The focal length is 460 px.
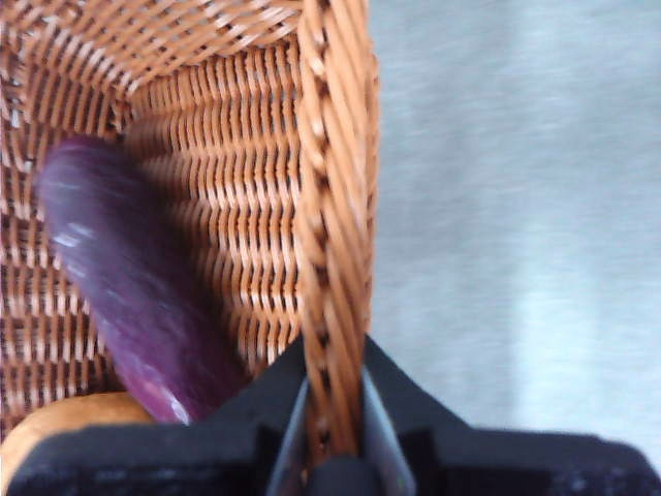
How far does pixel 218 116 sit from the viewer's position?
0.19 meters

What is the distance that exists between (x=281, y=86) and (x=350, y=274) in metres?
0.11

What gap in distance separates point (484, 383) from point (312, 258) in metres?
0.12

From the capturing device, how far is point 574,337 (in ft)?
0.58

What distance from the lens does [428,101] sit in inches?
7.46

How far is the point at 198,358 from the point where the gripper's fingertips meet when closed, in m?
0.06

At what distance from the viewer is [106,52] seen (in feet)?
0.64

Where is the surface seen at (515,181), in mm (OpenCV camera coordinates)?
(68, -25, 181)

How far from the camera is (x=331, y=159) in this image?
0.332ft

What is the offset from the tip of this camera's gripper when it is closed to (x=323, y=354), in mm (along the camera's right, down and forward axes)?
(-3, -3, -36)

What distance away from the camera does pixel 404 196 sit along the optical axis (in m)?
0.19

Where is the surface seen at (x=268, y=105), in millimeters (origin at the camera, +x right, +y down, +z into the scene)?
(-27, -54, 179)

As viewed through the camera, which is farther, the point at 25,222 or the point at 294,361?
the point at 25,222

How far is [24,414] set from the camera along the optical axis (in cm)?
20.2

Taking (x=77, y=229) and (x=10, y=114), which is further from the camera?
(x=10, y=114)

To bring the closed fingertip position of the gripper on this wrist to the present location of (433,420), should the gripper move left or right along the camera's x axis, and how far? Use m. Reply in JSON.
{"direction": "right", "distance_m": 0.017}

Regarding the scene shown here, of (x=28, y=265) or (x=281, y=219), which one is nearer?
(x=281, y=219)

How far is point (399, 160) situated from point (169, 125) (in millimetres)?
100

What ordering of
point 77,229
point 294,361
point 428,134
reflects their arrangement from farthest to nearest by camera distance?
point 428,134
point 77,229
point 294,361

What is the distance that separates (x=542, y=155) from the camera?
177 mm

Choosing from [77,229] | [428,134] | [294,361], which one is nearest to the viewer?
[294,361]

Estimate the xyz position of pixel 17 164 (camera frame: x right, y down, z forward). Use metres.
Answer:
(-0.137, -0.035, 0.199)

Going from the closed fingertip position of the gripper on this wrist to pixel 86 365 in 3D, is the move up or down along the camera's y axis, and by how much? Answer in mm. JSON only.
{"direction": "down", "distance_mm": 30}

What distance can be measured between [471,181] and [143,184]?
0.429 ft

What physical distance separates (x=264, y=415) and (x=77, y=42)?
182 millimetres

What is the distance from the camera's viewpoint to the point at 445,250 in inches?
7.46

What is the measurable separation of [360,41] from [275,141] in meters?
0.08
